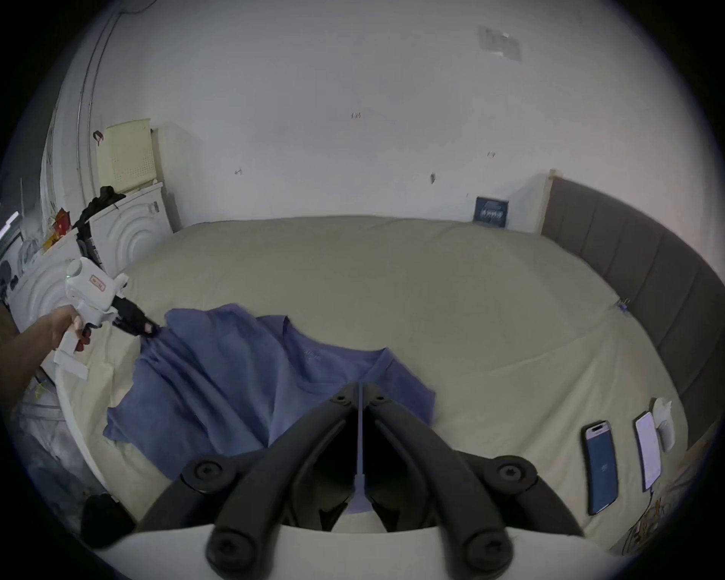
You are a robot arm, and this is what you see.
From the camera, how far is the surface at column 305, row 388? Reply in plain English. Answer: Approximately 10.1 inches.
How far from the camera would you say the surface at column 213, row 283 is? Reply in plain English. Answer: 18.6 inches from the camera.
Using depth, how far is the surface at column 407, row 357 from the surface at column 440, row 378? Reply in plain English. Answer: Roughly 2.3 inches.
